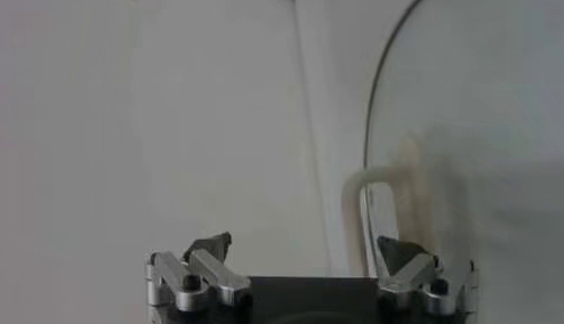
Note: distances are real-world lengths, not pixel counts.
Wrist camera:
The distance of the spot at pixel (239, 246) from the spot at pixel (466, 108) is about 386 mm.
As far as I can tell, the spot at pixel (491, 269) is 200 mm from the camera.
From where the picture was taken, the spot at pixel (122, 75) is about 527 mm away.
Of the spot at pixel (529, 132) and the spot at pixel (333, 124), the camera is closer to the spot at pixel (529, 132).
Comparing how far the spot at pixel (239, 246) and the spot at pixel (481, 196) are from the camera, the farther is the spot at pixel (239, 246).
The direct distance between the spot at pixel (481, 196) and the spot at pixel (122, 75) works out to 487 mm.
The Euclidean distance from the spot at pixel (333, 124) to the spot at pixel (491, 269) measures 264 mm.
